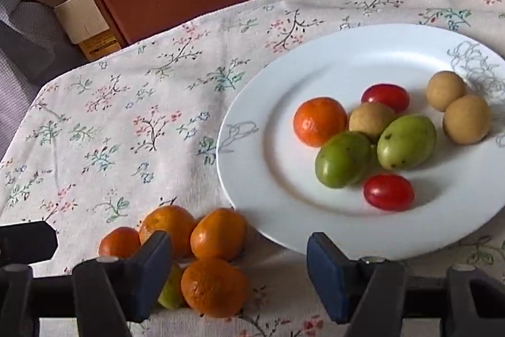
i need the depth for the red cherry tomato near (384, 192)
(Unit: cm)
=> 20.3 cm
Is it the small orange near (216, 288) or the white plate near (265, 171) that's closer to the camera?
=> The small orange
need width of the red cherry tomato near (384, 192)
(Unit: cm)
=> 1.8 cm
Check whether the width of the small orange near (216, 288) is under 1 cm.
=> No
